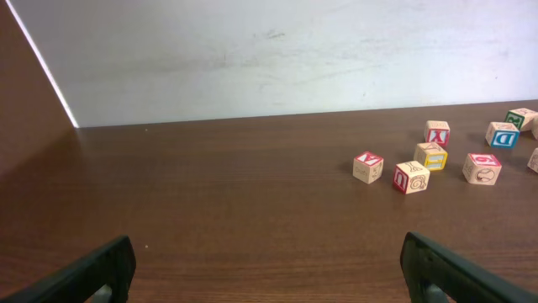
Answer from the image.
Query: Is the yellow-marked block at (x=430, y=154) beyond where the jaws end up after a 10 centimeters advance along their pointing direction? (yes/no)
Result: Yes
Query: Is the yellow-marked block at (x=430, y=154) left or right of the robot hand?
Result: right
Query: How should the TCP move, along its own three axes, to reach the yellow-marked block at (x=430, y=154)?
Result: Right: 22.8 centimeters, down: 9.9 centimeters, forward: 27.3 centimeters
